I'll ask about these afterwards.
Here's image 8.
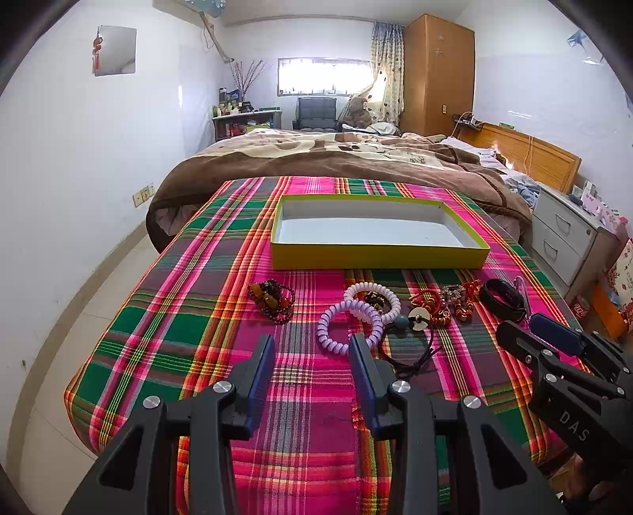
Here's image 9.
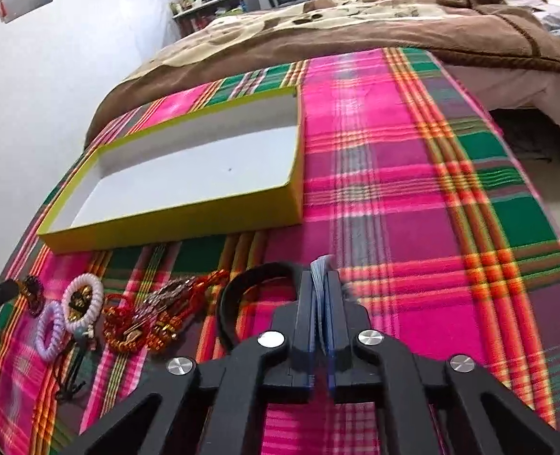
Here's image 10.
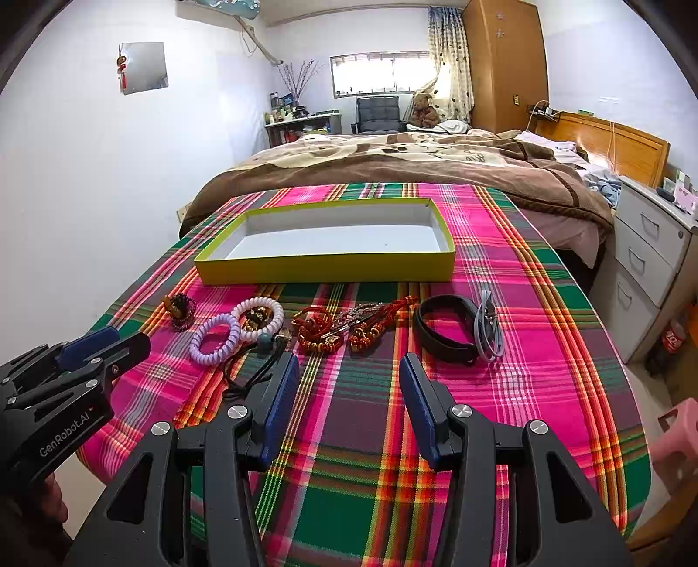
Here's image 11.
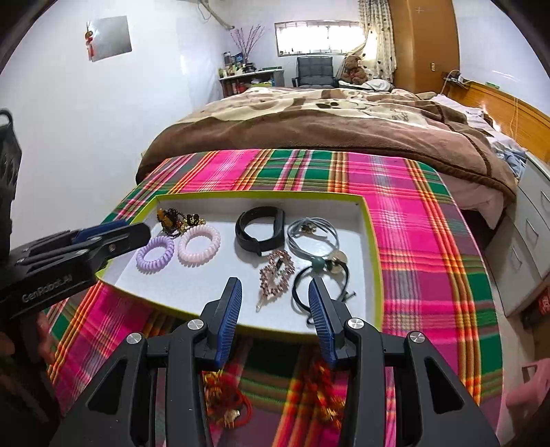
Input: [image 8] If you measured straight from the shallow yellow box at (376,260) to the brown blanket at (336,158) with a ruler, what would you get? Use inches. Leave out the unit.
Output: 32.8
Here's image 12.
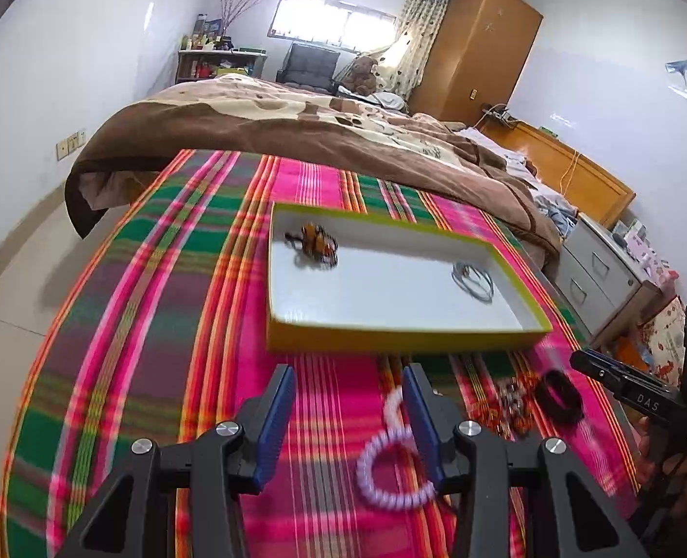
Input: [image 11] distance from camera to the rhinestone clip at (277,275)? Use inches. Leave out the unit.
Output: 7.5
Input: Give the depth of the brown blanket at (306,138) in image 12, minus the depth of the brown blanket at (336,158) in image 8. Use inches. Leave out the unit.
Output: -6.7
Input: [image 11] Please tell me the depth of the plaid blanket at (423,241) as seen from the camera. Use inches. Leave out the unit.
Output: 7.8
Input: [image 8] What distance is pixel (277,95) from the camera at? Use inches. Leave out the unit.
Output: 93.6
